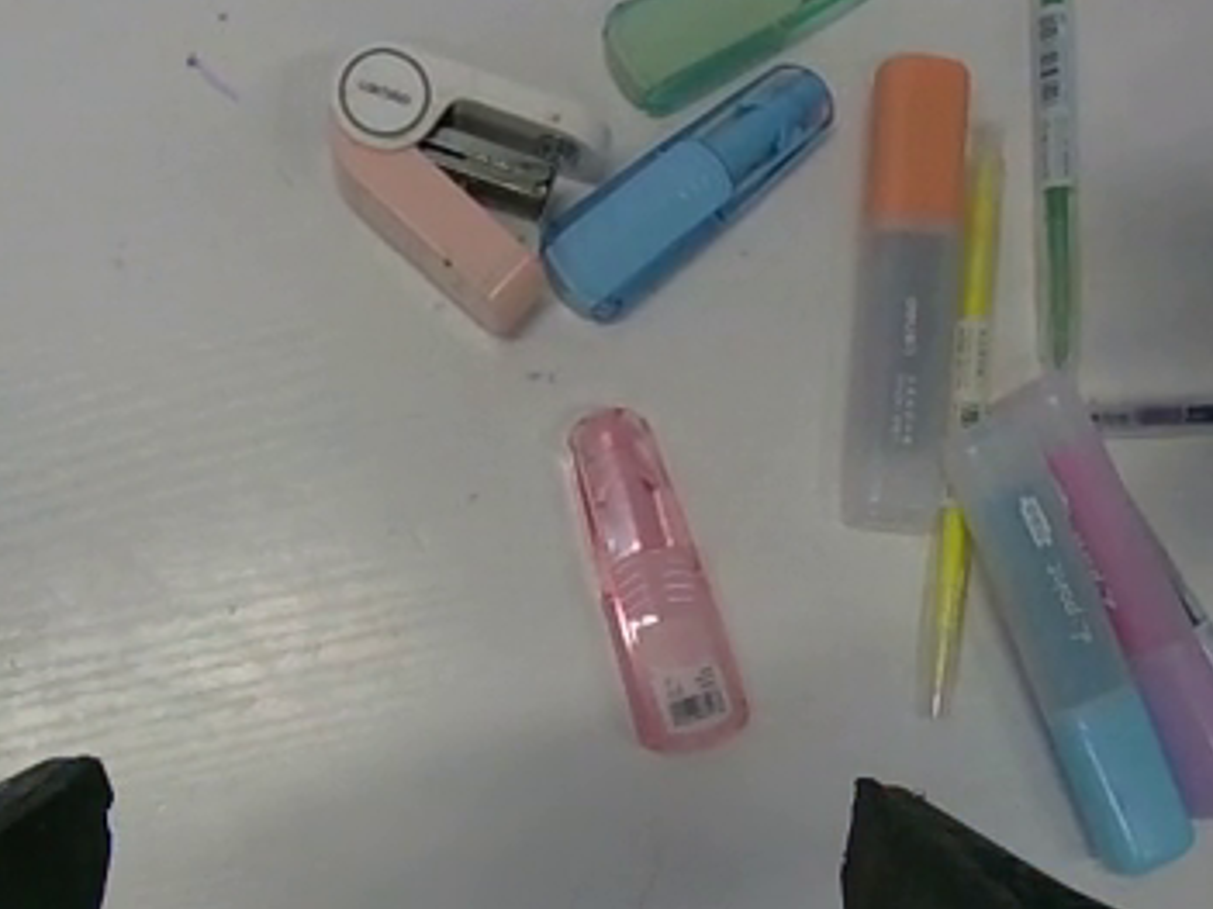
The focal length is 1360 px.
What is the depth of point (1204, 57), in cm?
35.5
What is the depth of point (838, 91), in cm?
34.7
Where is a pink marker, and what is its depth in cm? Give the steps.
Pixel: (685, 706)
Opposite edges: (605, 414), (701, 749)
Span in pixels = sqrt((701 - 605)^2 + (749 - 414)^2) = 348 px
Physical span ≈ 8.3 cm
Depth = focal length * physical span / span in pixels = 1360 * 8.3 / 348 = 32.4 cm
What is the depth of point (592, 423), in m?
0.326
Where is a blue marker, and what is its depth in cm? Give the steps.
Pixel: (641, 226)
Opposite edges: (656, 146), (723, 230)
Span in pixels = sqrt((723 - 656)^2 + (230 - 146)^2) = 107 px
Physical span ≈ 2.6 cm
Depth = focal length * physical span / span in pixels = 1360 * 2.6 / 107 = 33.0 cm
